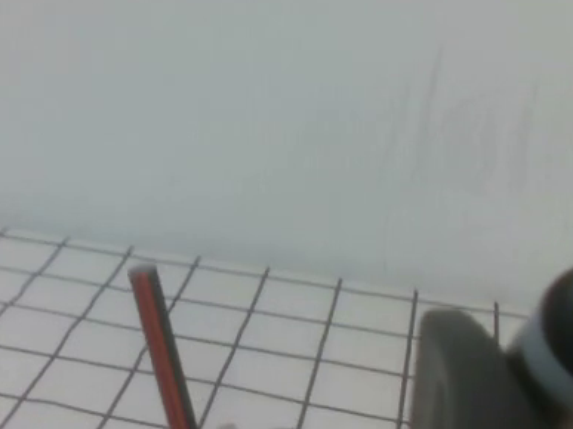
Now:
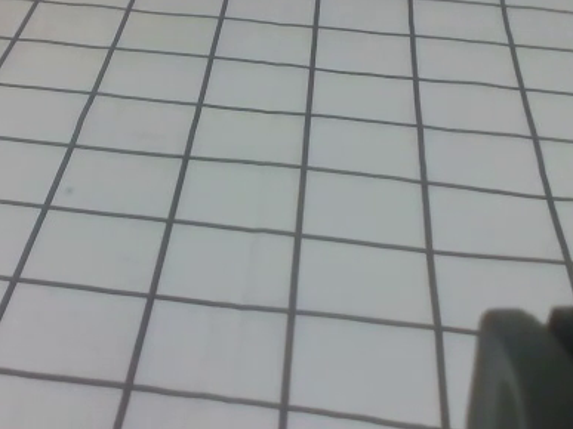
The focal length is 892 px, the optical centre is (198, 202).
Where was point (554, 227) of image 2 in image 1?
out of view
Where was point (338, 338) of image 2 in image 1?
out of view
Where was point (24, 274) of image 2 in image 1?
out of view
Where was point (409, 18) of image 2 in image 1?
out of view
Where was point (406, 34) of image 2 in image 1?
out of view
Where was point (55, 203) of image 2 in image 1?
out of view
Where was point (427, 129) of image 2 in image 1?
out of view
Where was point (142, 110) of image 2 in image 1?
out of view
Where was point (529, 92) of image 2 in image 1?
out of view
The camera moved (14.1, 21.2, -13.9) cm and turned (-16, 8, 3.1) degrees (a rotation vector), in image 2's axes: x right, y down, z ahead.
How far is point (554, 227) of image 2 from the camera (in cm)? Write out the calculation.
Same point in image 1: out of view, so can't triangulate
Depth by eye ≈ 34.2 cm
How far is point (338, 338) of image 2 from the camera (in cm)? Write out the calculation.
Same point in image 1: out of view, so can't triangulate
Depth by eye ≈ 29.5 cm
